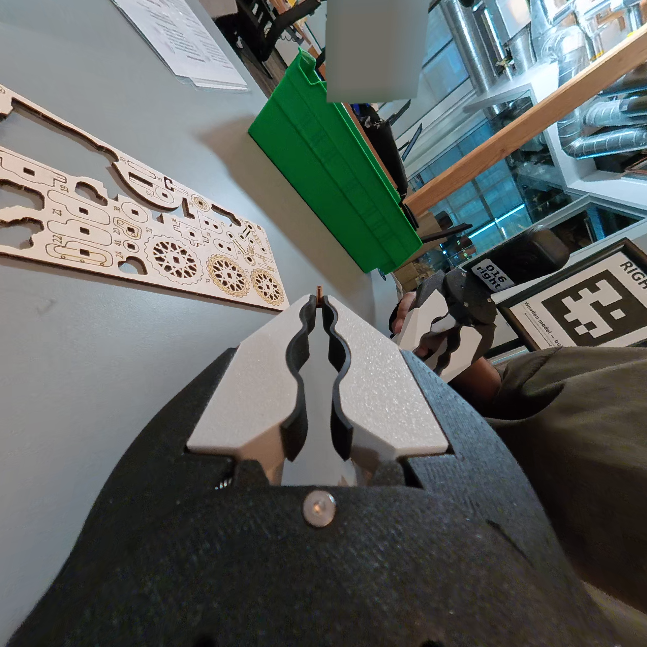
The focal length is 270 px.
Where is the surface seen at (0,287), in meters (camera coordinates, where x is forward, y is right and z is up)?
(0.093, -0.111, 0.012)

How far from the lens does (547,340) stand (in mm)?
697

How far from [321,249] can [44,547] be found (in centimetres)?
33.2

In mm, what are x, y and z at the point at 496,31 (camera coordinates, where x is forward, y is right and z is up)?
(3716, 2373, 3997)

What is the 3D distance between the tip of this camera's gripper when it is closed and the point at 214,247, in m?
0.091

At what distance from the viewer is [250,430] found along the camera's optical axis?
68mm

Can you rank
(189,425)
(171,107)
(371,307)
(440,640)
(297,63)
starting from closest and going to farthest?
1. (440,640)
2. (189,425)
3. (171,107)
4. (297,63)
5. (371,307)

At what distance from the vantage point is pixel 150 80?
0.225 metres

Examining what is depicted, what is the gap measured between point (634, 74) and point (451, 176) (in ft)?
4.287

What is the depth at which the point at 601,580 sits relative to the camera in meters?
0.214

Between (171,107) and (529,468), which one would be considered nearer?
(171,107)

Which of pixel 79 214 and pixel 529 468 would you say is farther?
pixel 529 468

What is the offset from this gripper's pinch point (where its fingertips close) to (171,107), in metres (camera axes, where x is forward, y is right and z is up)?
(0.079, -0.130, 0.170)

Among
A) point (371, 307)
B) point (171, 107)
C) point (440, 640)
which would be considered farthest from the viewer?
point (371, 307)

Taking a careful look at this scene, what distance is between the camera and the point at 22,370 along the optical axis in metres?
0.088

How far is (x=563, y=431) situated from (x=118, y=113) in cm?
47.2

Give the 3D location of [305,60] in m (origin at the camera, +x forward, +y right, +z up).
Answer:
(0.392, -0.026, 0.380)

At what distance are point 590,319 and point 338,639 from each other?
0.906 metres

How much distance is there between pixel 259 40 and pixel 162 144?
316.3 cm

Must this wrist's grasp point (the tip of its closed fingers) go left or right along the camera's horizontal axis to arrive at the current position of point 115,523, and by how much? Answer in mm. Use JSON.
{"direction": "left", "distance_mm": 39}

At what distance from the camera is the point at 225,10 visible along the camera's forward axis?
6.934 feet

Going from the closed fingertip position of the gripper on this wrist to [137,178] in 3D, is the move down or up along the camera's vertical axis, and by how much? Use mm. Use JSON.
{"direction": "up", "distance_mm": 72}

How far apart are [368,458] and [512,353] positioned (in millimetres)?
878

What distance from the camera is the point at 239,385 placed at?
8.1 cm

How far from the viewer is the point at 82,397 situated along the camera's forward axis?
0.317 feet

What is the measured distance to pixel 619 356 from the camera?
0.327 m
